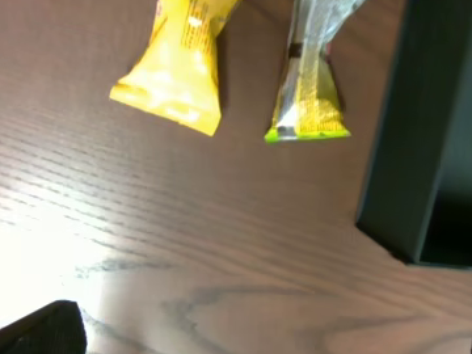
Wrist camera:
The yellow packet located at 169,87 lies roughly 188 mm from the fingertips.
